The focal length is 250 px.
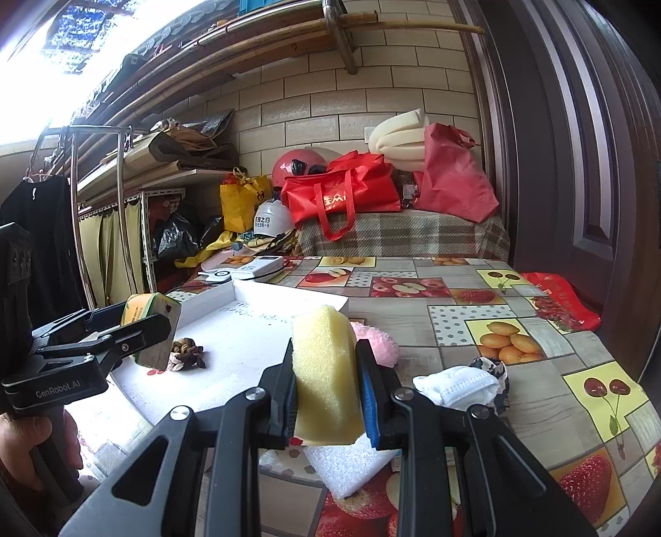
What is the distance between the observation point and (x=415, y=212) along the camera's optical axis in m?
0.819

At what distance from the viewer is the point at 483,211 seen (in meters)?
0.657

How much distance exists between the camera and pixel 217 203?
1266 mm

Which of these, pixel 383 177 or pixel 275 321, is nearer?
pixel 275 321

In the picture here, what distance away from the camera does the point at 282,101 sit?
3.494 feet

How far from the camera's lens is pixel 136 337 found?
4.76 inches

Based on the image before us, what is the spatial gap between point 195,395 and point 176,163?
867 mm

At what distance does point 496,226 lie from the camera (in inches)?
26.43

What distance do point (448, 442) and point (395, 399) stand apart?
24mm

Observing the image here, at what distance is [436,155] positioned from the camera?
0.697m

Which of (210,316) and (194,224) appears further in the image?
(194,224)

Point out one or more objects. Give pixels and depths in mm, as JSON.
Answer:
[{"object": "table", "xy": [537, 371], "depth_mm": 214}, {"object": "face mask", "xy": [459, 386], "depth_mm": 153}, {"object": "white foam block", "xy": [351, 466], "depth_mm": 134}, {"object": "tray", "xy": [248, 347], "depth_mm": 327}, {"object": "yellow sponge", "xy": [324, 371], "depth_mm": 89}, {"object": "brown scrunchie", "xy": [187, 352], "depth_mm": 287}]

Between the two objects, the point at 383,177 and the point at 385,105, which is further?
the point at 385,105

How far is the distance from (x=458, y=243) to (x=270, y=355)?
0.680 metres

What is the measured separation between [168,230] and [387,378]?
1.247 m

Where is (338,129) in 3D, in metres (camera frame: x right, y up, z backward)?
(0.051, 0.715, -1.059)

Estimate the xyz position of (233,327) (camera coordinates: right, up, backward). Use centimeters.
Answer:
(-14.9, -7.6, -38.0)

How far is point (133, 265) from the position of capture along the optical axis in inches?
38.72
